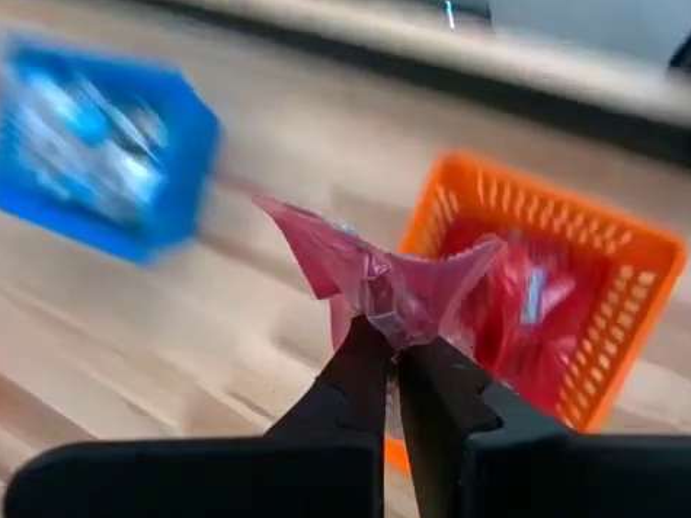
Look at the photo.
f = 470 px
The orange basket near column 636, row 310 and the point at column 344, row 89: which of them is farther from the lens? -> the point at column 344, row 89
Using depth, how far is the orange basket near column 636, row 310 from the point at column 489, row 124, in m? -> about 0.130 m
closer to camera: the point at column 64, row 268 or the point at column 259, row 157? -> the point at column 259, row 157
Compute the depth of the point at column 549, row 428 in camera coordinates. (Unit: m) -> about 0.060 m
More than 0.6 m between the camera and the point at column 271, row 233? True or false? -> false
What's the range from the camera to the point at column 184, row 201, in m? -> about 0.312 m
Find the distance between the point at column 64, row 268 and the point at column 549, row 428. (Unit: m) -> about 0.421 m
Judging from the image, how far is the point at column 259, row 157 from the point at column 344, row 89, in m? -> about 0.074 m
